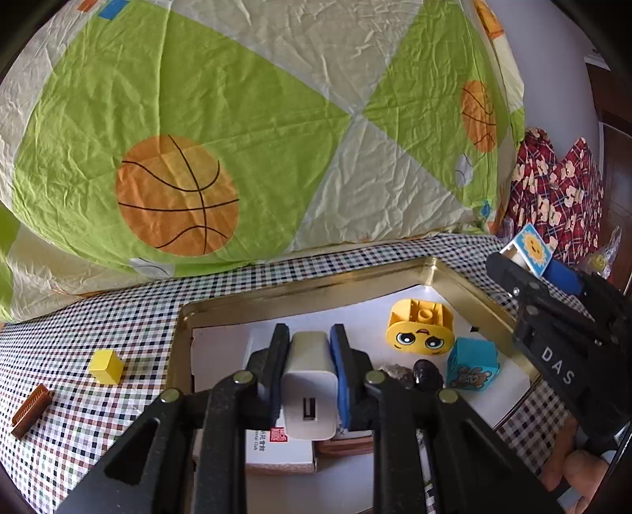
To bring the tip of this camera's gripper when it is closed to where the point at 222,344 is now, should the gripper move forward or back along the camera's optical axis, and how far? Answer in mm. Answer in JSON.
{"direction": "forward", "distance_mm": 82}

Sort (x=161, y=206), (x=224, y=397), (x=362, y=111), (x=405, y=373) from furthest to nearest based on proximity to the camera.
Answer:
(x=362, y=111) > (x=161, y=206) > (x=405, y=373) > (x=224, y=397)

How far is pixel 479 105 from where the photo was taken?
30.4 cm

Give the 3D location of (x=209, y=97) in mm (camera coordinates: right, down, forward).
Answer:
(-111, -192, 202)

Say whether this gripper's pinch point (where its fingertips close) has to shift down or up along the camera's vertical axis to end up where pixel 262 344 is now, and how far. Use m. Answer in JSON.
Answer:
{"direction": "down", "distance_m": 0.033}

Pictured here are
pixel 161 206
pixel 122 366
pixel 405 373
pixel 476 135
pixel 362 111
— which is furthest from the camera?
pixel 476 135

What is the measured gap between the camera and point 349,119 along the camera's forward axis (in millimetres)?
269

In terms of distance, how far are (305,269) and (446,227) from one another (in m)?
0.30

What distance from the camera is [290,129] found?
0.25 meters

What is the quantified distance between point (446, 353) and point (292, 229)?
9.35 inches

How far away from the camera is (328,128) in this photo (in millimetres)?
268

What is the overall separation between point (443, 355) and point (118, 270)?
16.50 inches

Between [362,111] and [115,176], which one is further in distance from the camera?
[362,111]

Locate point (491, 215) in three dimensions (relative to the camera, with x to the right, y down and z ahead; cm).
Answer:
(41.5, -12.5, 42.5)

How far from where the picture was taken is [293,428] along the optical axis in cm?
8.5

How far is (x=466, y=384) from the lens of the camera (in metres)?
0.15

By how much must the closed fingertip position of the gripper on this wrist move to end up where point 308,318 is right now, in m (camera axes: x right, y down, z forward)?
(0.000, 0.015, 0.117)

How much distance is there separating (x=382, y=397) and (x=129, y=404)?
0.22 m

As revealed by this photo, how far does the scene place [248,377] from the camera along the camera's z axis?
0.08 m

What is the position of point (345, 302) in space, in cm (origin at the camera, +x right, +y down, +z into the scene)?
(4.0, 3.5, 26.0)

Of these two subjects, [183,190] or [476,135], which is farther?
[476,135]

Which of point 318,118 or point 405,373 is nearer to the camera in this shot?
point 405,373

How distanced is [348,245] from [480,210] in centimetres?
33.0

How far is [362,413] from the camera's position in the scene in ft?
0.22

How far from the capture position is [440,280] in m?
0.26

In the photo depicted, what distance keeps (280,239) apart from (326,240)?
0.240 feet

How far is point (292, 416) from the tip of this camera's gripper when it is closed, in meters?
0.05
